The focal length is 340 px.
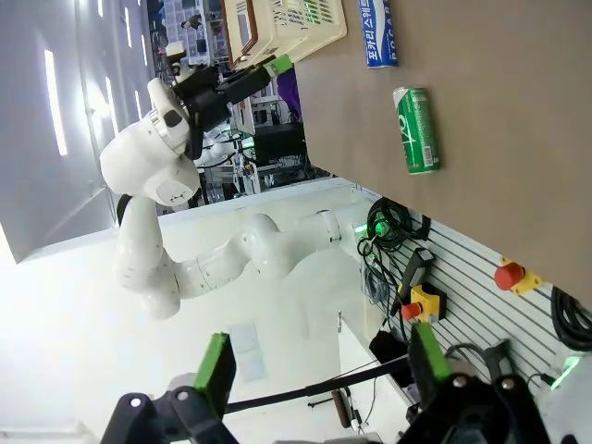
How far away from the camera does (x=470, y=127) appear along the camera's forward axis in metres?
0.401

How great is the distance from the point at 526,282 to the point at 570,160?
21.2cm

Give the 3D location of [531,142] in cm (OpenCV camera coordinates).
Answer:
(27.8, -10.3, 30.3)

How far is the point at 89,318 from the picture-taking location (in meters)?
1.185

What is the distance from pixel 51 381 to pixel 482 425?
178.4cm

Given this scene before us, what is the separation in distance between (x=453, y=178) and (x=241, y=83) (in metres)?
0.344

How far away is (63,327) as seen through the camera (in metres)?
1.175

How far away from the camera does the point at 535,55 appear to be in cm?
25.0

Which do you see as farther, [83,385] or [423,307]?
[83,385]

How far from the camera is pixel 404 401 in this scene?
0.832 metres

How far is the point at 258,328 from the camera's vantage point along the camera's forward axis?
129.2 cm

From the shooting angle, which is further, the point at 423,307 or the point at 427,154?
the point at 423,307

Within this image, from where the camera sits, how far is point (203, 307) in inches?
48.60

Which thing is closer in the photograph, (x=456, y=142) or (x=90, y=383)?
(x=456, y=142)

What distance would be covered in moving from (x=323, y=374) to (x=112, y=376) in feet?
3.105

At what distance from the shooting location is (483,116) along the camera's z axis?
371 mm

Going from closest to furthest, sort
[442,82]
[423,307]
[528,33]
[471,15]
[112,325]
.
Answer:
[528,33], [471,15], [442,82], [423,307], [112,325]

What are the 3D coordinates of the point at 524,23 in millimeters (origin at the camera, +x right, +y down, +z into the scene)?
(256, -226, 243)

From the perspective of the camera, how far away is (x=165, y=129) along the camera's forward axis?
42.3 cm

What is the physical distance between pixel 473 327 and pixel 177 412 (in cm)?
67.0

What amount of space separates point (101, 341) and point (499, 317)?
1394 millimetres

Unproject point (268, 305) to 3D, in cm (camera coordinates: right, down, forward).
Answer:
(-7.1, 27.8, 126.8)

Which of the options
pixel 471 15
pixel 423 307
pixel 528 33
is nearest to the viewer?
pixel 528 33
